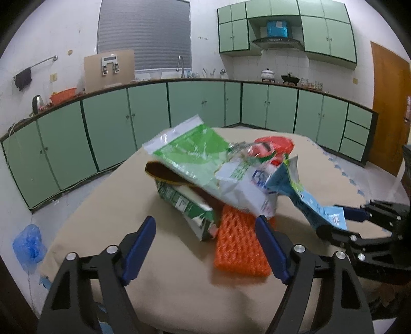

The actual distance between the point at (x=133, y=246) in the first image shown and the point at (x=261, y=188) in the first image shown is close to 13.6 cm.
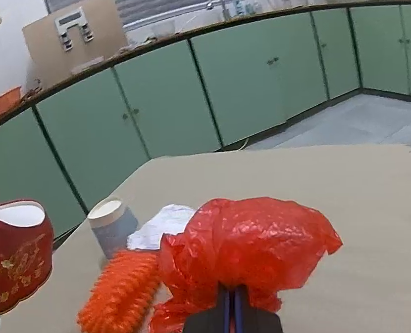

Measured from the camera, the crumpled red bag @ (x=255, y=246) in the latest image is 9.7 cm away.
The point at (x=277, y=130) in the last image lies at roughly 196.1 cm from the camera.
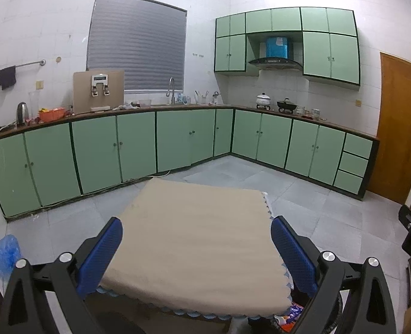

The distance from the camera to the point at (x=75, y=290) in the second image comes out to 35.3 cm.
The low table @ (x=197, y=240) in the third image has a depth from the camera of 52.4 cm.
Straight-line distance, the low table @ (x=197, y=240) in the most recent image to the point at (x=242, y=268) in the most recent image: 16.3 cm.
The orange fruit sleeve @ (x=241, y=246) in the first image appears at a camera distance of 12.8 cm.
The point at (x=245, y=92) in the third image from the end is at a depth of 218.0 cm.
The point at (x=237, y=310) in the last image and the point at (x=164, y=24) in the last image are 285.1 cm apart.
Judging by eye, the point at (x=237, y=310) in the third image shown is 32.2 cm from the camera.
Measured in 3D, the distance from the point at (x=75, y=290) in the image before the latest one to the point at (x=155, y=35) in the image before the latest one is 151.1 cm.
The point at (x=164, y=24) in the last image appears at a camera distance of 192.2 cm.
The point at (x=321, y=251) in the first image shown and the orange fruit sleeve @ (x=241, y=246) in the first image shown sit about 11.7 cm from each other.
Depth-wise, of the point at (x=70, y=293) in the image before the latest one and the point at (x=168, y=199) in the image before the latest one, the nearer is the point at (x=70, y=293) in the image before the latest one.
